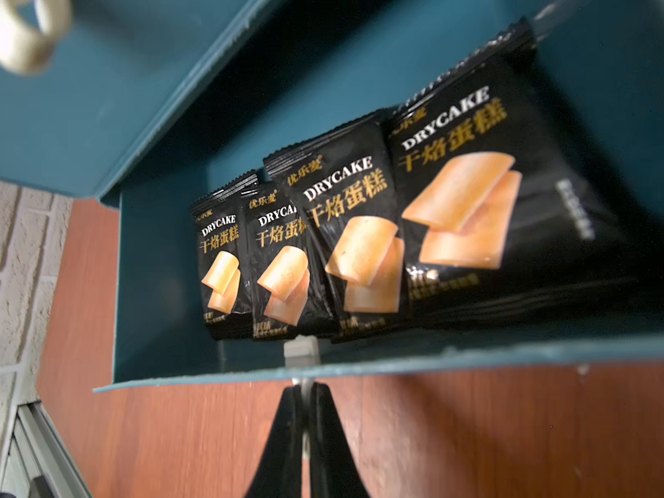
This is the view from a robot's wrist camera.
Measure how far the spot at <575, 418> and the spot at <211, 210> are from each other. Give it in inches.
6.4
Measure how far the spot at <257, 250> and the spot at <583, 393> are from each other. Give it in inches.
4.6
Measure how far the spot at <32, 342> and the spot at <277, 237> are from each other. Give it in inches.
24.4
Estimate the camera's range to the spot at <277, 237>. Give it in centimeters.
12.0
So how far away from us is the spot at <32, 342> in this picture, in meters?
0.447
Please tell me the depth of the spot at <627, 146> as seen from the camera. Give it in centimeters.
8.1
